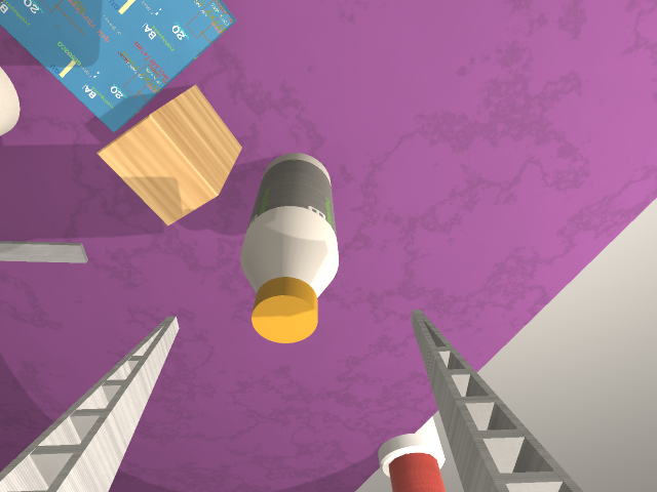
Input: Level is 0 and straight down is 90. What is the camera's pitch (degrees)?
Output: 57
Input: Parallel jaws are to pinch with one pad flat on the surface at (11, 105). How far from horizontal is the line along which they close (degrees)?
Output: 4
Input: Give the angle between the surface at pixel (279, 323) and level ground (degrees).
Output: 0
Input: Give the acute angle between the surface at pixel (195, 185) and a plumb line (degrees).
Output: 90
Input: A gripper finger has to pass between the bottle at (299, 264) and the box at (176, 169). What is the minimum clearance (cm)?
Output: 2
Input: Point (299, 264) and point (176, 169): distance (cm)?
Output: 8
